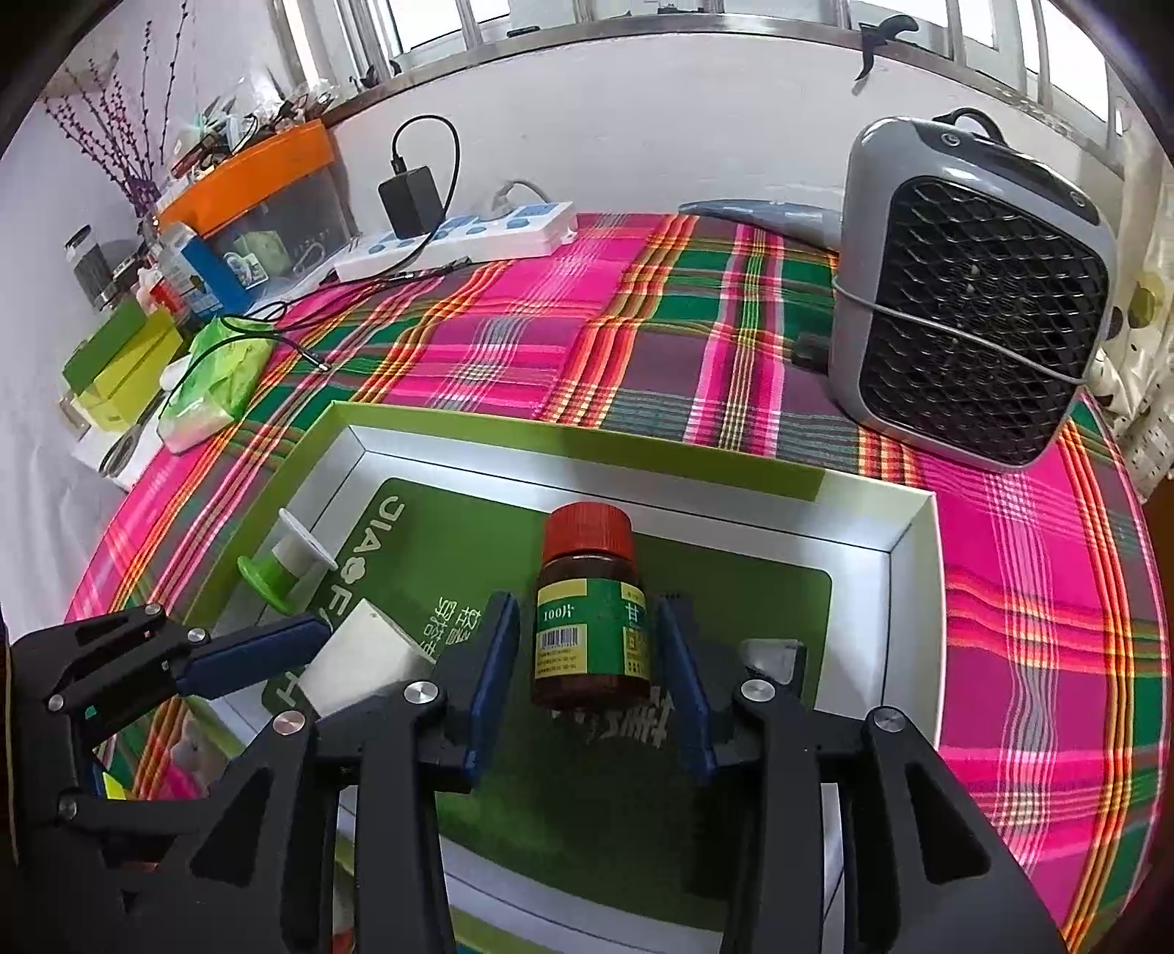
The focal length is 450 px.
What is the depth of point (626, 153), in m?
0.400
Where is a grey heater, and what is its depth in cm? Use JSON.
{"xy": [955, 372], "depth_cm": 11.6}
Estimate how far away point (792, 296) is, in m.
0.240
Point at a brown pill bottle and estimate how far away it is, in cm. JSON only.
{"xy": [588, 601], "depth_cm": 10.9}
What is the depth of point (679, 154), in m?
0.386
